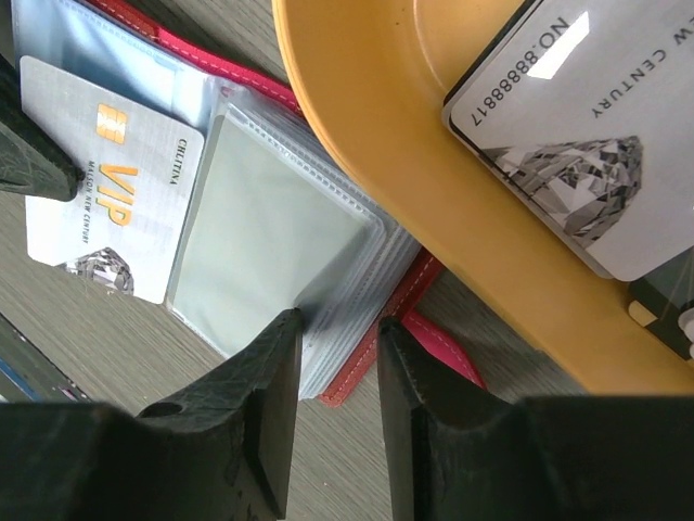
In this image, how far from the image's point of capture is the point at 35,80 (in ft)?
0.451

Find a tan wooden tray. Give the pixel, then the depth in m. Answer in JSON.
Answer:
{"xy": [403, 163], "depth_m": 0.093}

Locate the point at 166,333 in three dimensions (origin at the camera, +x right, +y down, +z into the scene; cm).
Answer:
(-8.6, 3.5, 22.3)

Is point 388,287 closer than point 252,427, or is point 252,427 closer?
point 252,427

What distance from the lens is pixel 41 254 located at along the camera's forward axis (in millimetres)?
179

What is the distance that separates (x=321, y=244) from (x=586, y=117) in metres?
0.070

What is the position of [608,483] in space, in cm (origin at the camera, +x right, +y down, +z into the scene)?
(1.7, 1.5, 3.1)

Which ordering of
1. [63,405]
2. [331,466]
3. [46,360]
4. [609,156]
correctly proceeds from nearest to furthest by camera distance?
1. [63,405]
2. [609,156]
3. [331,466]
4. [46,360]

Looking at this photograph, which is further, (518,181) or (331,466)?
(331,466)

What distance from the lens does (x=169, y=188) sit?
0.488 ft

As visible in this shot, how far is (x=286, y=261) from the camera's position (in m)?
0.138

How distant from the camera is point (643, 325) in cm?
10.7

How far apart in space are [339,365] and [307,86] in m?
0.101

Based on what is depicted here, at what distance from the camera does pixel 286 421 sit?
106 millimetres

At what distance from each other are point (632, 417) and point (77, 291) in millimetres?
264

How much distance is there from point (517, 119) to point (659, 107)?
2.5cm

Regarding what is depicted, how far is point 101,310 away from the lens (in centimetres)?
24.0

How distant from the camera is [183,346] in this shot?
0.222 meters
